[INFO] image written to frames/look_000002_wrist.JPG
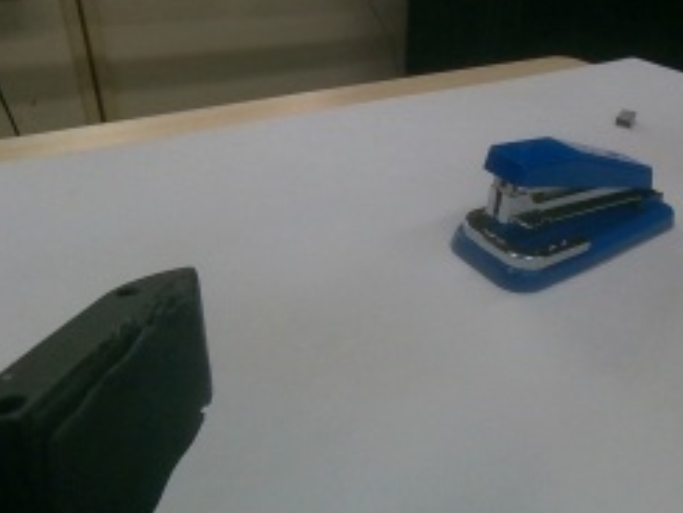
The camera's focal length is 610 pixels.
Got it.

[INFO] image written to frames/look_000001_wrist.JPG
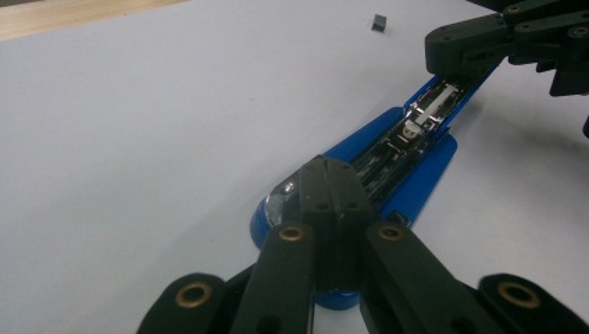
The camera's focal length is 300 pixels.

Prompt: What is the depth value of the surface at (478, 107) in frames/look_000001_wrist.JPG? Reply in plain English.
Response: The surface at (478, 107) in frames/look_000001_wrist.JPG appears at a camera distance of 9.4 inches.

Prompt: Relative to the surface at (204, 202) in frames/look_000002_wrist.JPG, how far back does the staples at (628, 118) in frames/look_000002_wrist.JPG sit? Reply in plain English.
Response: Along the optical axis, the staples at (628, 118) in frames/look_000002_wrist.JPG is offset behind the surface at (204, 202) in frames/look_000002_wrist.JPG by 4.7 inches.

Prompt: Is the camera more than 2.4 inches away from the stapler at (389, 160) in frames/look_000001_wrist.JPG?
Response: Yes.

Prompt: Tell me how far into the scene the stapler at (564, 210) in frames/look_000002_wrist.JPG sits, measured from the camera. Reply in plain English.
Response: The picture puts the stapler at (564, 210) in frames/look_000002_wrist.JPG at a depth of 11.6 inches.

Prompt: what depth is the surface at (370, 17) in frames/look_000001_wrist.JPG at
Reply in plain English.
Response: The distance from the camera to the surface at (370, 17) in frames/look_000001_wrist.JPG is 12.9 inches.

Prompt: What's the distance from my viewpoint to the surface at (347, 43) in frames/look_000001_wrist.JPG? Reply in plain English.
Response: The distance between the lens and the surface at (347, 43) in frames/look_000001_wrist.JPG is 10.8 inches.

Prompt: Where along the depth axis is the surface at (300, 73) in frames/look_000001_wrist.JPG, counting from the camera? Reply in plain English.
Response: The distance between the lens and the surface at (300, 73) in frames/look_000001_wrist.JPG is 9.0 inches.

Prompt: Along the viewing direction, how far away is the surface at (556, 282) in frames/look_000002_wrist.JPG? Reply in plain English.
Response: Seen from the camera, the surface at (556, 282) in frames/look_000002_wrist.JPG lies at a depth of 11.2 inches.

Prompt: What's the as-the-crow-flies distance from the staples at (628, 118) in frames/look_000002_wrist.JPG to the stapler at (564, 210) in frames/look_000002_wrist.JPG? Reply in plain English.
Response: The actual distance between the staples at (628, 118) in frames/look_000002_wrist.JPG and the stapler at (564, 210) in frames/look_000002_wrist.JPG is close to 9.2 inches.

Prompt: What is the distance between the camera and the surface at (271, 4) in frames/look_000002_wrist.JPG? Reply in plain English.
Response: The range from the camera to the surface at (271, 4) in frames/look_000002_wrist.JPG is 63.9 inches.

